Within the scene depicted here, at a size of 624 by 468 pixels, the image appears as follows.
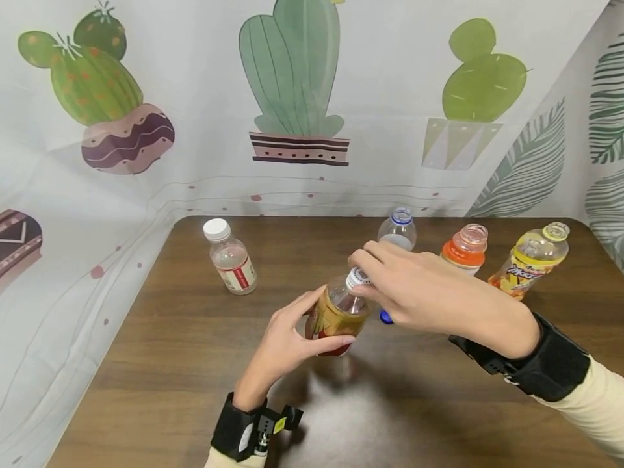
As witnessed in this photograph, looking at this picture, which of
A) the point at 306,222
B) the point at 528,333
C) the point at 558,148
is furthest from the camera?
the point at 306,222

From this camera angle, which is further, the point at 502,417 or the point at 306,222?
the point at 306,222

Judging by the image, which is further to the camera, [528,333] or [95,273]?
[95,273]

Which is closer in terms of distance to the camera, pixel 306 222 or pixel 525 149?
pixel 525 149

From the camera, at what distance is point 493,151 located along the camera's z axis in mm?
571

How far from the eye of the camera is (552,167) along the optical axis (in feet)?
1.980

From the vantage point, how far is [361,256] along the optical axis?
318 millimetres

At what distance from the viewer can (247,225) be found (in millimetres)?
771

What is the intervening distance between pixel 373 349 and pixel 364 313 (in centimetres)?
23.5

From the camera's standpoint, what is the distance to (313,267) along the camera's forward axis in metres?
0.678

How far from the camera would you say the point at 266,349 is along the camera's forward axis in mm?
378

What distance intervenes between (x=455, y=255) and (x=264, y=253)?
1.306ft

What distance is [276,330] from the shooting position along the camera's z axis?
1.265ft

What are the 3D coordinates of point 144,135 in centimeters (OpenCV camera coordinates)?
(-29.9, -19.7, 57.5)

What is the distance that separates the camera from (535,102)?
1.575ft

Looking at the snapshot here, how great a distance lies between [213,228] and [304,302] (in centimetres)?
21.0

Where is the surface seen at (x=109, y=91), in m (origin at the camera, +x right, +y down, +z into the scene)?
(-0.304, -0.237, 0.484)

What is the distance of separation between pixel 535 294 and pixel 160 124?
0.790 meters

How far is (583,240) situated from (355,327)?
62.4 centimetres

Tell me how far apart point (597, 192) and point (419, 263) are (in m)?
0.595

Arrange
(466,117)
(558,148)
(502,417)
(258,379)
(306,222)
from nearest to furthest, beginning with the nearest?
1. (258,379)
2. (502,417)
3. (466,117)
4. (558,148)
5. (306,222)

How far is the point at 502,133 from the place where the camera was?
0.533 metres

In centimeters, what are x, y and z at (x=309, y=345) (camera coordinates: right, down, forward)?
(-0.3, 15.1, 37.9)
